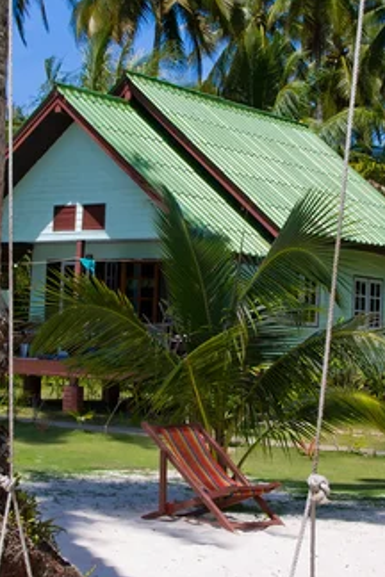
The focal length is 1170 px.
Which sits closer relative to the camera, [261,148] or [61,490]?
[61,490]

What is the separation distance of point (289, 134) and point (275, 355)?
15.5 meters

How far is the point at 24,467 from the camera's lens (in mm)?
12565

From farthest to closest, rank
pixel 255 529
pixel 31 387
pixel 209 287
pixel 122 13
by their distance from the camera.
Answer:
pixel 122 13 → pixel 31 387 → pixel 209 287 → pixel 255 529

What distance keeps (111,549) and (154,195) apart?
11.4 m

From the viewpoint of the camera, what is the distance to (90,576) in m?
7.15

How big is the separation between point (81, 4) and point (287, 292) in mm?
26743

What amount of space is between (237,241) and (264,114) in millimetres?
7640

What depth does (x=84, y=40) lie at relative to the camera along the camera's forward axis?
124ft

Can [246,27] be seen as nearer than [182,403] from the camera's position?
No

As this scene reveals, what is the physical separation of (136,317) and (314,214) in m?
1.89

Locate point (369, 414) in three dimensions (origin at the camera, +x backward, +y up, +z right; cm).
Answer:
(-1033, -111, 156)

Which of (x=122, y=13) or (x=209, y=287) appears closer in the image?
(x=209, y=287)

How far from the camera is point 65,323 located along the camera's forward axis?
10603 mm

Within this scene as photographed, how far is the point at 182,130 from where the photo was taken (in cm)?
2140

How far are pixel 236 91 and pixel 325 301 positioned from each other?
16452 mm

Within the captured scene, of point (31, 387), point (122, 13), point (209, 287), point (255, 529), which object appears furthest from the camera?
point (122, 13)

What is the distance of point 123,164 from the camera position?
1976 cm

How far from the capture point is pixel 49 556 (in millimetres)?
6531

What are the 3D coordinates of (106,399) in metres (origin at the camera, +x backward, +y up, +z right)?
(-21.62, -2.06, -1.60)

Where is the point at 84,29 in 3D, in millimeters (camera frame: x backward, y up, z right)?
(-35977, 8003, -3328)

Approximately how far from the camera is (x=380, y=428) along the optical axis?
10.5 m

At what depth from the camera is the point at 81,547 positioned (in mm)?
8134
